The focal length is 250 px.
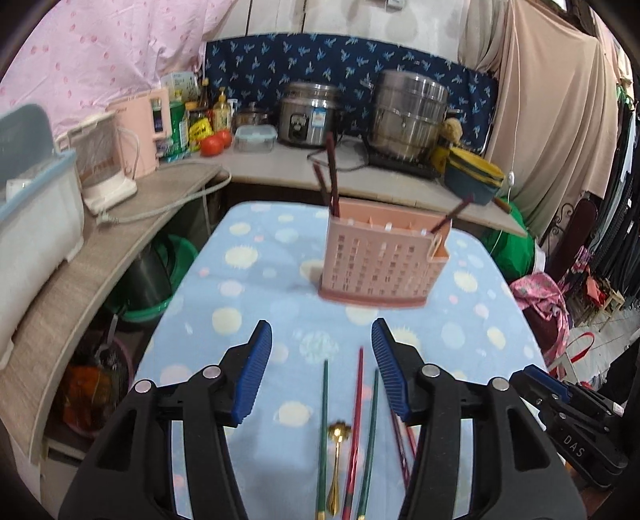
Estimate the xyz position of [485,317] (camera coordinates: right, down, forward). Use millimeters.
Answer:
(313, 109, 381)

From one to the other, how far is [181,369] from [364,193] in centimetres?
58.6

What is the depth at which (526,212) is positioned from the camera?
103.6 centimetres

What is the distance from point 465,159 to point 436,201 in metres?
0.198

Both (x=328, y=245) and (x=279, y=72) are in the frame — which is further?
(x=279, y=72)

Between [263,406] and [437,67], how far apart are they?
134.4 centimetres

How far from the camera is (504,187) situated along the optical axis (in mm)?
798

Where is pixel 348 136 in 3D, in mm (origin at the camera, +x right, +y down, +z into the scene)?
(139, -621, 1127)

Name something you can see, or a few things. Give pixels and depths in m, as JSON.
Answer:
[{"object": "pink perforated plastic utensil holder", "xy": [380, 262], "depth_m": 0.332}, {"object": "small gold metal spoon", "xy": [337, 460], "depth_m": 0.205}, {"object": "red chopstick", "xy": [357, 408], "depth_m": 0.256}]

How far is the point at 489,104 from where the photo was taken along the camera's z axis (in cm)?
80.0

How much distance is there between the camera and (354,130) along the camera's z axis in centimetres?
109.5

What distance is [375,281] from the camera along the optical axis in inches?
13.81

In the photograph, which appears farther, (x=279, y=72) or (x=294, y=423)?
(x=279, y=72)

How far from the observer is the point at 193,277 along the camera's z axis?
0.388 metres

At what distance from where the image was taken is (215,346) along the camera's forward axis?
300 mm

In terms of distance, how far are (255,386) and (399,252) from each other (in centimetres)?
27.0

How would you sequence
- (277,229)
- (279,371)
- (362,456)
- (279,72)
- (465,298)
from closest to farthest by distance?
1. (362,456)
2. (279,371)
3. (465,298)
4. (277,229)
5. (279,72)

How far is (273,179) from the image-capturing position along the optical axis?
2.093 feet
